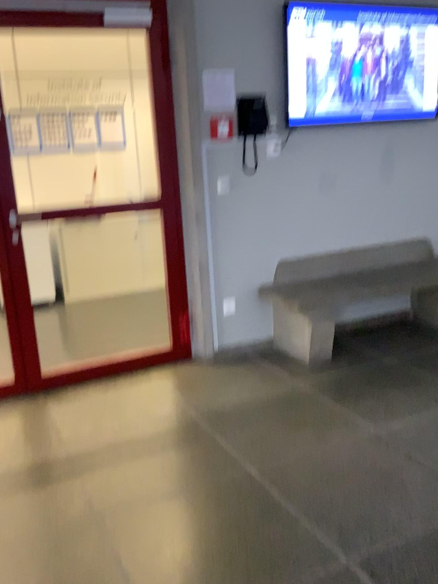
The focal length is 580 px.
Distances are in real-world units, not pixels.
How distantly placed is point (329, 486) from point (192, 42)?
2.59 meters

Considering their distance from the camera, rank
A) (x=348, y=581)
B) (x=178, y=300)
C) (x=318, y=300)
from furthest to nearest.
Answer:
(x=178, y=300)
(x=318, y=300)
(x=348, y=581)

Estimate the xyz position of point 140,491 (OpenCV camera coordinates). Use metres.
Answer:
(-0.32, 0.82, 2.40)

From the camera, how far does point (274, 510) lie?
7.32ft

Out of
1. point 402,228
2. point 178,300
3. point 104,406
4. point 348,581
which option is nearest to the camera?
point 348,581

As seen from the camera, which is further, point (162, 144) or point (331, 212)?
point (331, 212)

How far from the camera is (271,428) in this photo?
287cm

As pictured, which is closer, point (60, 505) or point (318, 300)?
point (60, 505)

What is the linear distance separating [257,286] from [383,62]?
68.2 inches

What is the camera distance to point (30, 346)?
3485 millimetres

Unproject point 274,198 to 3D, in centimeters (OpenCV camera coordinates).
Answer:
(37, -62, 390)

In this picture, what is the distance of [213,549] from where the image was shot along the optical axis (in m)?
2.03

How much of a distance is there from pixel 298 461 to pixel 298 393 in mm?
731

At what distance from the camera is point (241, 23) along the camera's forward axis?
356 centimetres

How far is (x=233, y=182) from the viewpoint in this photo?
3.75 metres

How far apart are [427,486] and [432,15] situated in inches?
128

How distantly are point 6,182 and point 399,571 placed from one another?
2.72 metres

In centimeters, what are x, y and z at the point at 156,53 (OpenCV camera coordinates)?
(-37, -142, 347)

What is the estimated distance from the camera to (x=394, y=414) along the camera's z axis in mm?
2959

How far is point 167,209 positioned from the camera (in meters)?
3.71

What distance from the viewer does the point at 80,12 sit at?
3.19 metres

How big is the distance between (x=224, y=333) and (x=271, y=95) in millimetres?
1581
